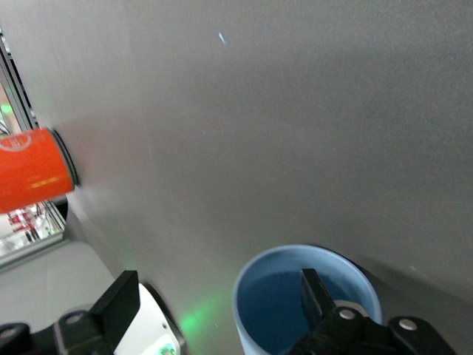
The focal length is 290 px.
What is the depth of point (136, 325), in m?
0.520
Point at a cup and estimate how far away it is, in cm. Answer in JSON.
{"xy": [270, 319], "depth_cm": 18.4}
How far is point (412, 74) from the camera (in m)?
0.118
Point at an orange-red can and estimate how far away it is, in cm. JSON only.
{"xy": [37, 168], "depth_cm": 67.2}
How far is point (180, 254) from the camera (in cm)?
38.4
